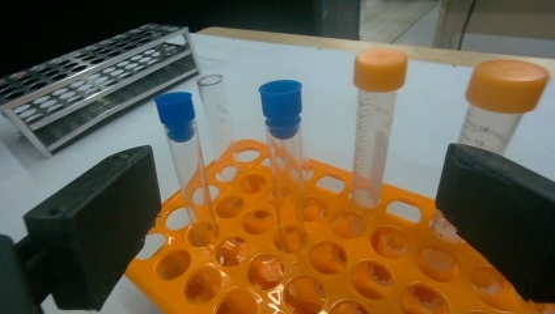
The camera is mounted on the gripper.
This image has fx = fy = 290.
**Question:** Estimate the distance between the camera and the orange rack at 314,262. (Unit: mm)
**Answer:** 141 millimeters.

**Question:** Does the spot at pixel 177,37 lie farther from the camera than the spot at pixel 397,143? Reply YES or NO.
**Answer:** YES.

**Question:** Between the spot at pixel 338,104 and the spot at pixel 306,278, what's closest to the camera?
**Answer:** The spot at pixel 306,278.

